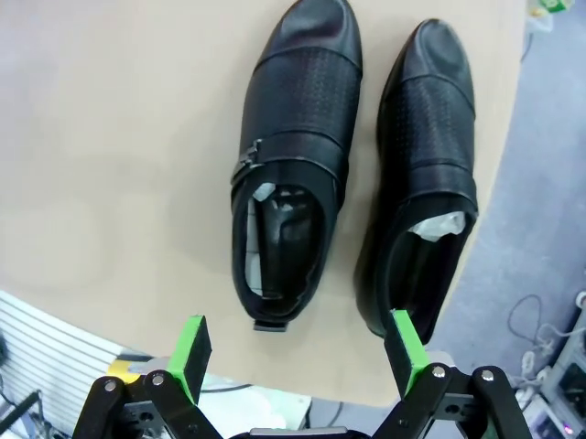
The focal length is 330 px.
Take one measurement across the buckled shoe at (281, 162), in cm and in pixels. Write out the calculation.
Physical span ≈ 7.3 cm
Edges: (239, 156), (347, 172)
Apparent span = √((347 − 239)² + (172 − 156)²) = 109 px
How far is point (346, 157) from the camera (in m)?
0.219
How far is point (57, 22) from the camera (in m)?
0.248
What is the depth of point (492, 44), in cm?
25.5
